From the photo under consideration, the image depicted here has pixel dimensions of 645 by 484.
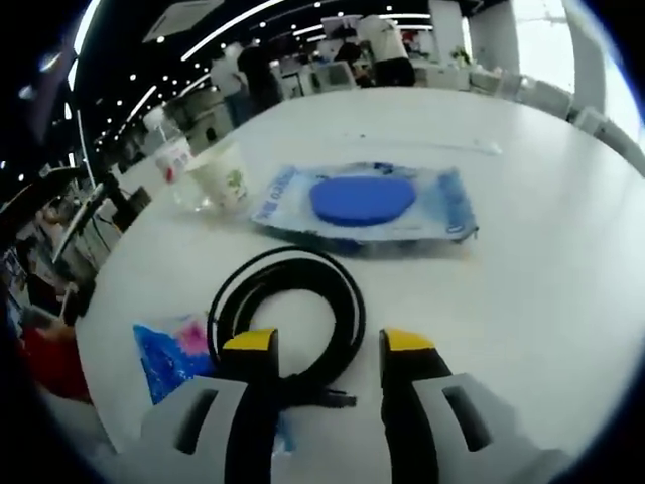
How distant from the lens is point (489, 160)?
8.67 inches

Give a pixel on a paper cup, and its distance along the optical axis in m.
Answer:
(225, 177), 0.217 m

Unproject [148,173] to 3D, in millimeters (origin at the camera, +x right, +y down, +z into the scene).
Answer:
(-1557, -556, 1311)

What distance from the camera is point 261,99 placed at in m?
2.198

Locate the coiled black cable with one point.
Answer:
(292, 317)

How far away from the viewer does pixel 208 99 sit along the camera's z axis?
3.377m

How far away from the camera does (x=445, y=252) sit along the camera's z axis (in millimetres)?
149

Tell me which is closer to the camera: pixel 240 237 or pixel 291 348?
pixel 291 348

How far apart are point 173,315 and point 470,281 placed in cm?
26.2

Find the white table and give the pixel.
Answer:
[544, 252]

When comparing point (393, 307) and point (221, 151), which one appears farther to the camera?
point (221, 151)

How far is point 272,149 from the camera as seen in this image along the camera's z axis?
0.379 metres

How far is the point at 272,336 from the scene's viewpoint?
9.3cm

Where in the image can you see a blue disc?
(365, 201)

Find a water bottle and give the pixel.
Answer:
[173,156]

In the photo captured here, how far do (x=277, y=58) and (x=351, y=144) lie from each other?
133.53 inches

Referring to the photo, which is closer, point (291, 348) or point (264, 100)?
point (291, 348)

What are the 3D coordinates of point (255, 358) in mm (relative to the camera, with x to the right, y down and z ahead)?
(-30, 50, 74)

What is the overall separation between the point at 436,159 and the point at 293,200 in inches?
7.47

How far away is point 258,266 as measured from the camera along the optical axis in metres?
0.183

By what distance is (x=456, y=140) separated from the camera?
10.68 inches

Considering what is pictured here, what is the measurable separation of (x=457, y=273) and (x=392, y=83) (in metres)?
2.496
